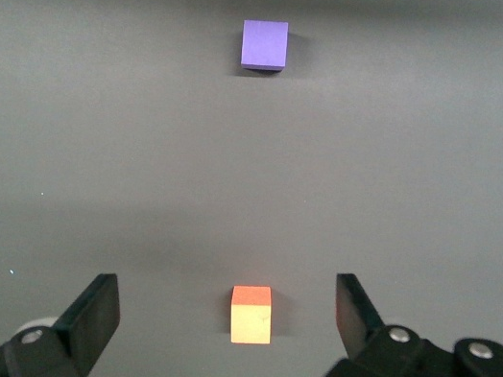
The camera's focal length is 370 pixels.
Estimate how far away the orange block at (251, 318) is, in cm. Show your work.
True span ≈ 8.4 cm
Opposite edges: (251, 286), (251, 342)
Span in pixels = 342 − 286 = 56 px
Distance = focal length × true span ÷ span in pixels = 370 × 8.4 ÷ 56 = 55.5 cm
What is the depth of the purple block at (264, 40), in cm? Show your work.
True span ≈ 6.6 cm
Opposite edges: (262, 69), (266, 21)
Span in pixels = √((266 − 262)² + (69 − 21)²) = 48 px
Distance = focal length × true span ÷ span in pixels = 370 × 6.6 ÷ 48 = 50.9 cm
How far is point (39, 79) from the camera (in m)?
0.59
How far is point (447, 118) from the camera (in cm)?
57.0
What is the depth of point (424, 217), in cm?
59.0
